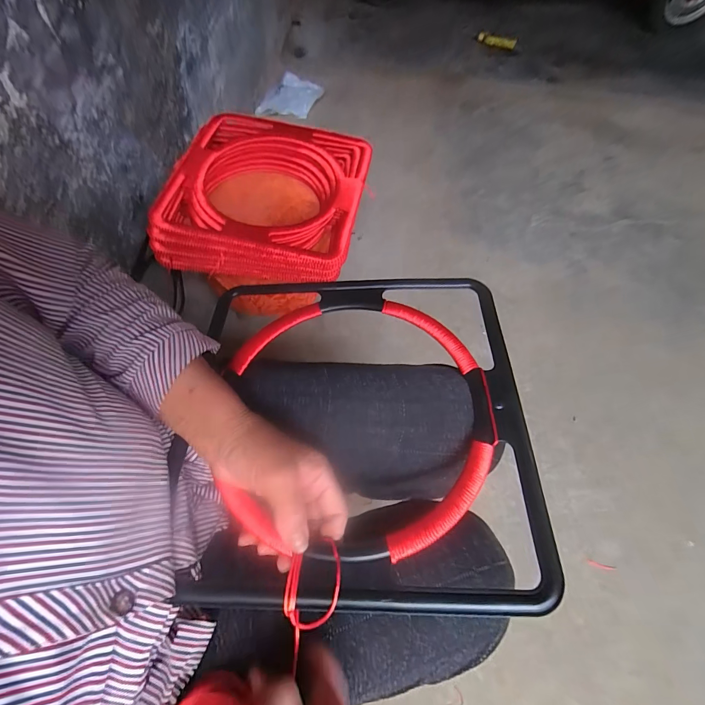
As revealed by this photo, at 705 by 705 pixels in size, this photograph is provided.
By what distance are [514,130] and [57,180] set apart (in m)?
1.415

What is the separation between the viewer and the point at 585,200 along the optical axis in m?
1.148

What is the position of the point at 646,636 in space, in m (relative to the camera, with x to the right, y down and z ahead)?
(0.512, 0.496, 0.613)

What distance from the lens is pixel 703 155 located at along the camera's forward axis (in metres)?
1.227

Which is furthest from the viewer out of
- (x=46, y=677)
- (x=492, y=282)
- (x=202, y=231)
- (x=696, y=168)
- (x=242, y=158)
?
(x=696, y=168)

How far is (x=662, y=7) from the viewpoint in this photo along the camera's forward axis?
1.716m

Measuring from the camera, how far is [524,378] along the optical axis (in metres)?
0.848

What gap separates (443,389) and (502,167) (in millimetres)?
1194

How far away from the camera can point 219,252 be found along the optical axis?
0.585m

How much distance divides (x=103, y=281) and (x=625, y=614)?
933 mm

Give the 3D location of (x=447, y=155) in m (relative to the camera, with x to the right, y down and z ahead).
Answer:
(0.343, -0.713, 1.270)

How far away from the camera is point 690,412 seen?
2.775 ft

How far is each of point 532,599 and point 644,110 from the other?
1.912m

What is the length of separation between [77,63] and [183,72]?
40.7 cm

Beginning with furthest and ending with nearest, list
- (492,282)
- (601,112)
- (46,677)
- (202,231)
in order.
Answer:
(601,112), (492,282), (202,231), (46,677)

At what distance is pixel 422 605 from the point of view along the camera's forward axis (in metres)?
0.252

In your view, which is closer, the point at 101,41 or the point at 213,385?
the point at 213,385

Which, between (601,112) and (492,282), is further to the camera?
(601,112)

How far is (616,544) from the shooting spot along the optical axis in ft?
2.240

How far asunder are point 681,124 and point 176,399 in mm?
1927

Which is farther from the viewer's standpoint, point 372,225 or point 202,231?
point 372,225

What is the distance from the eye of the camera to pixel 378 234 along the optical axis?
1183 millimetres

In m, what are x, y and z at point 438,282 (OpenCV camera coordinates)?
(0.103, -0.084, 0.419)
